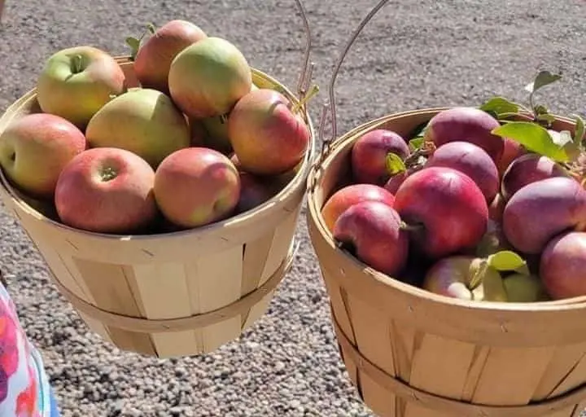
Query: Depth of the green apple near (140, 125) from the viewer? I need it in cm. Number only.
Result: 97.5
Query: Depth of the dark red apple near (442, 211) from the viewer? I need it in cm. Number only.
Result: 89.0
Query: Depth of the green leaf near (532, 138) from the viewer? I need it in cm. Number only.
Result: 92.6
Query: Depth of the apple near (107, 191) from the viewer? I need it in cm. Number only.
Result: 92.4
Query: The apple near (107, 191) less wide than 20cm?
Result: yes
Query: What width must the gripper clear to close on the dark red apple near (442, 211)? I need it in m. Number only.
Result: 0.075
